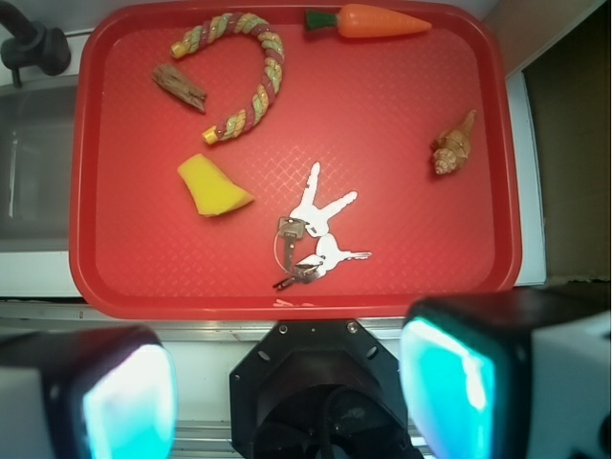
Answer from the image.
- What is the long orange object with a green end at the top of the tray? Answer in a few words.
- A toy carrot
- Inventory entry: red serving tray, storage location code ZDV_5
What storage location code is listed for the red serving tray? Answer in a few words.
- ZDV_5
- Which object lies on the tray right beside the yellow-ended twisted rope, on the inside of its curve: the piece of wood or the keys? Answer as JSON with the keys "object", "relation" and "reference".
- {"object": "piece of wood", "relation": "next to", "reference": "twisted rope"}
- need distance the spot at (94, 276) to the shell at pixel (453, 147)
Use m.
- Approx. 0.377 m.
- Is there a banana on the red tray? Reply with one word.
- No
